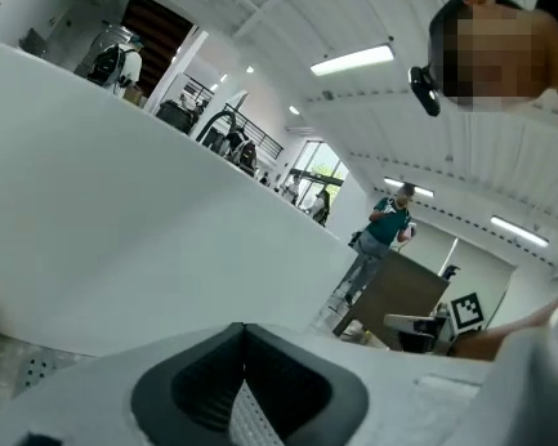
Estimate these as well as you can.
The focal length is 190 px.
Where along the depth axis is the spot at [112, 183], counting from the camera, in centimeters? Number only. 22
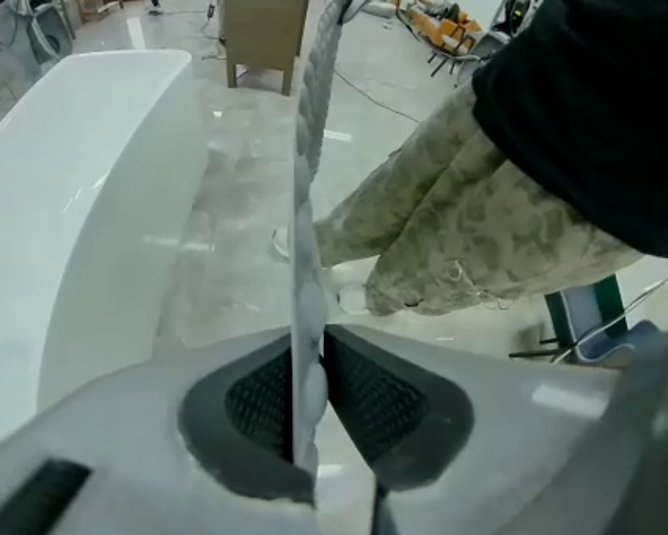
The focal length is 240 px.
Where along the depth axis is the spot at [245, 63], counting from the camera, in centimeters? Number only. 111
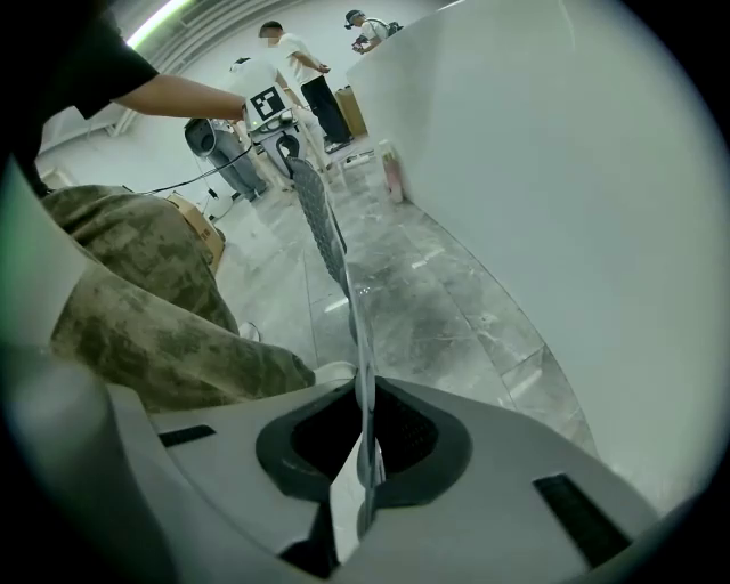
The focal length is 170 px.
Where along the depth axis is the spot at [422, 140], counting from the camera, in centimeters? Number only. 36
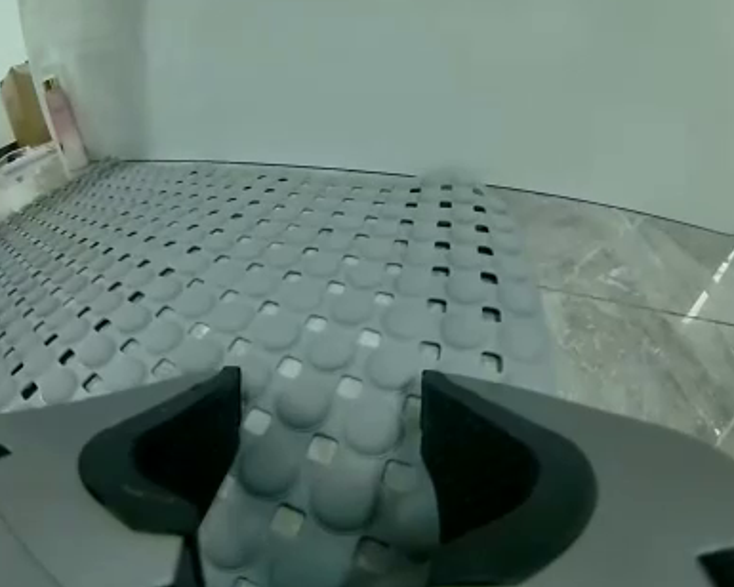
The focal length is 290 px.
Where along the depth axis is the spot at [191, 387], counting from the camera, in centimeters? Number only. 7
